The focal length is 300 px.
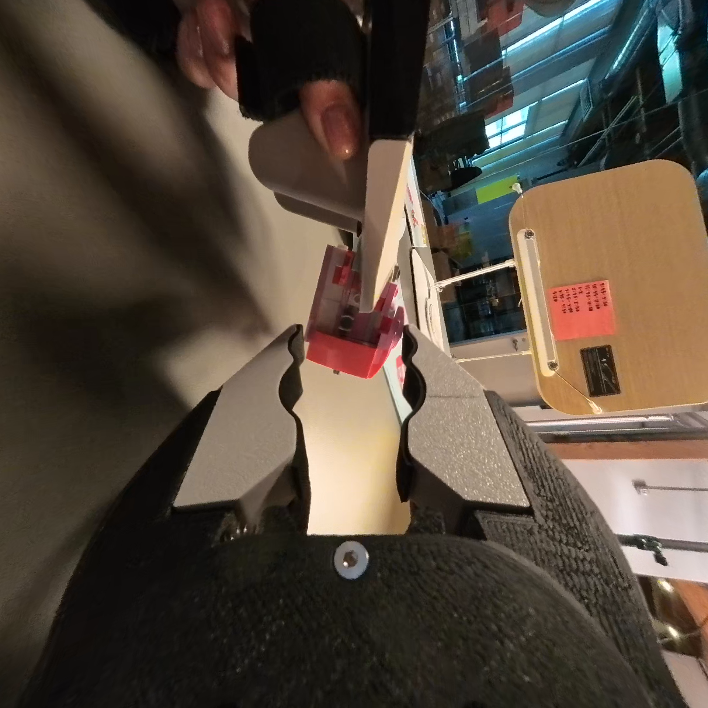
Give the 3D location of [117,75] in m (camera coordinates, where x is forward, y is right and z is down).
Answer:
(0.113, -0.090, -0.106)

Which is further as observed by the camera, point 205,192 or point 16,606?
point 205,192

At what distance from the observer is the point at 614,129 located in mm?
4092

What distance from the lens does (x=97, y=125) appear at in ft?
0.34

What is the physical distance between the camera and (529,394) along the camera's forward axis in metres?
3.88

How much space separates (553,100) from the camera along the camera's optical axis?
4.58 m

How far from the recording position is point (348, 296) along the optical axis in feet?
0.46

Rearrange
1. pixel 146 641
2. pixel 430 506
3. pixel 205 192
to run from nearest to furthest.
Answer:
pixel 146 641 → pixel 430 506 → pixel 205 192

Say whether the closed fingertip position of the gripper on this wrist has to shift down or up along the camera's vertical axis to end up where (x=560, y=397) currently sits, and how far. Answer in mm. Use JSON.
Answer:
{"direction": "down", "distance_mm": 77}

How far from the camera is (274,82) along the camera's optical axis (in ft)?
0.32

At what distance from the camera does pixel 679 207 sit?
0.41 m

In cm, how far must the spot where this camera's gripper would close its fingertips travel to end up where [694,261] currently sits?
54.0

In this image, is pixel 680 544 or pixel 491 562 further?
pixel 680 544

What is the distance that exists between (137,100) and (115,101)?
1.0cm

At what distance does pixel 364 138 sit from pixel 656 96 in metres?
5.54

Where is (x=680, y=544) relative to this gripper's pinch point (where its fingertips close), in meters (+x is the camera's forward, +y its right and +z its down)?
(0.441, 0.654, 0.395)

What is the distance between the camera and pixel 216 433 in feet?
0.26

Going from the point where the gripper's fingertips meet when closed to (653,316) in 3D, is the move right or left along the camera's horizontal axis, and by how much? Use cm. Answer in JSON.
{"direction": "right", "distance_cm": 41.6}

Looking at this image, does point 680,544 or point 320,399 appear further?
point 680,544

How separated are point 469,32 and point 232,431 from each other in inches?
172.70

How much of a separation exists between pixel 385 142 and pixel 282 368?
0.09 m

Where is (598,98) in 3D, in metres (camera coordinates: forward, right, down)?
(4.255, 3.505, -3.658)

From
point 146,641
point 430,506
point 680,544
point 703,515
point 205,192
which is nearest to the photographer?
point 146,641

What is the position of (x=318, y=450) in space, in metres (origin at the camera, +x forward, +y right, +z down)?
(0.189, -0.022, 0.061)

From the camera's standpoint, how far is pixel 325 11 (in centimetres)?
8.9

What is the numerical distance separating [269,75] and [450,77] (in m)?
4.69

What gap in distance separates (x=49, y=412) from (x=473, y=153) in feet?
14.20
